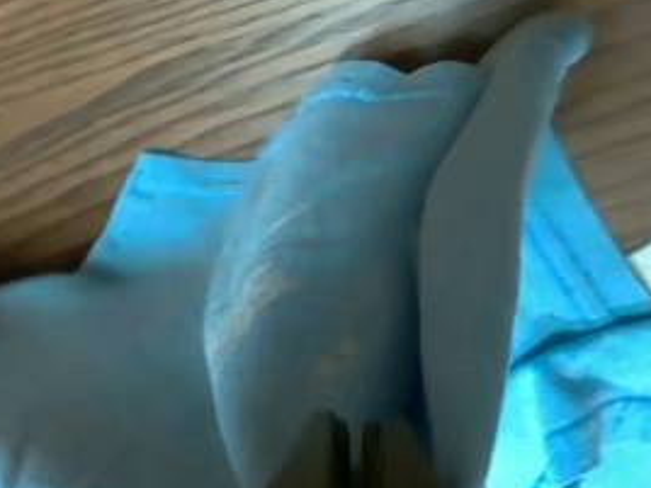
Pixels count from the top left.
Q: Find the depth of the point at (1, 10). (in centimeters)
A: Approximately 26.7 cm.
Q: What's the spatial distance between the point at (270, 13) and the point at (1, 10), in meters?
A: Approximately 0.096 m.
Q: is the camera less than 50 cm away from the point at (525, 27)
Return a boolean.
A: True
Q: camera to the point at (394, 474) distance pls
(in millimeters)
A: Approximately 76 mm.
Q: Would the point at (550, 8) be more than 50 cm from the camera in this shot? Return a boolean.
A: False
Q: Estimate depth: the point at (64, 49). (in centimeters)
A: Approximately 26.8 cm.
